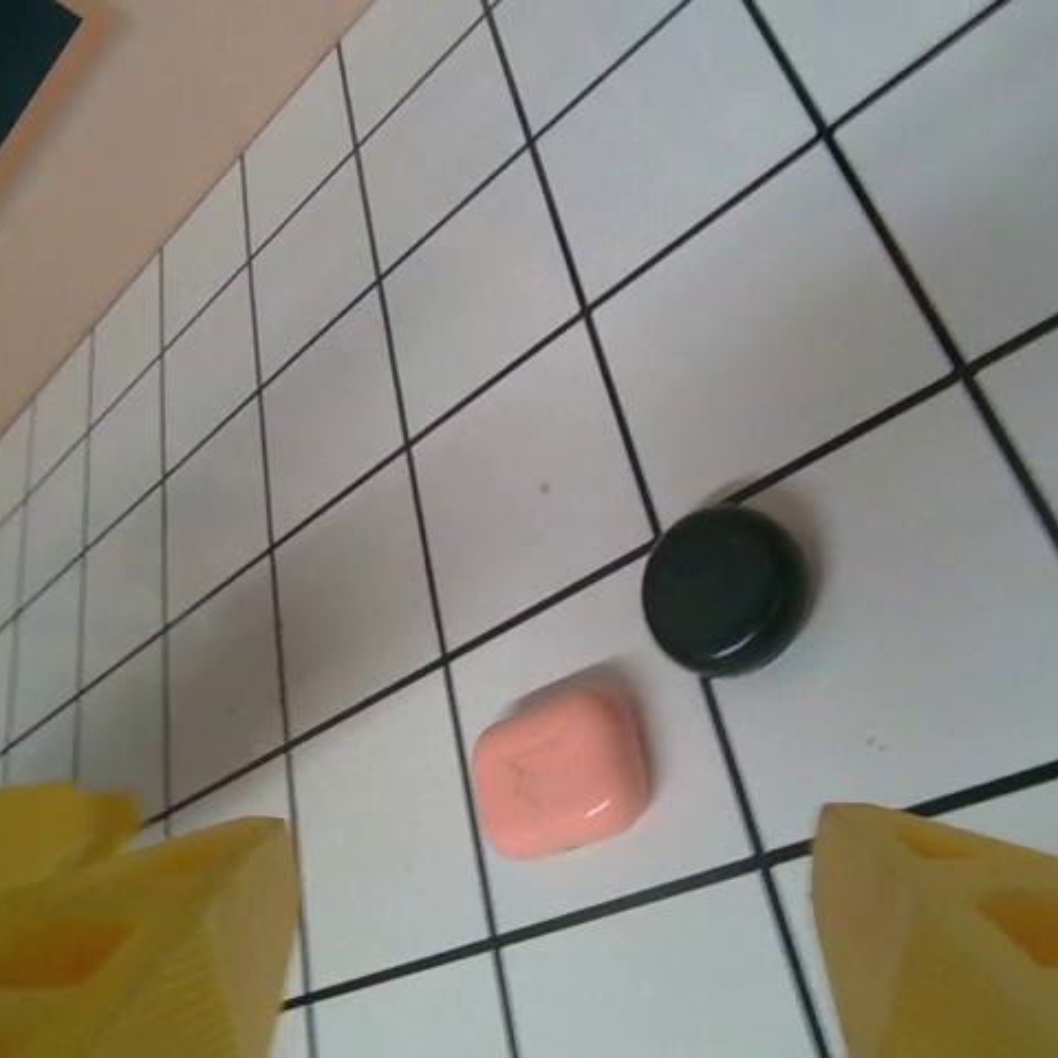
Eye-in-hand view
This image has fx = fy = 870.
Query: If the frame stays fixed, which way must the picture move to put the round black case at x=728, y=589 in the centre, right or left?
Result: left
Query: With x increasing rightward, is the step dx from the image centre to the round black case at x=728, y=589 positive?
Result: yes
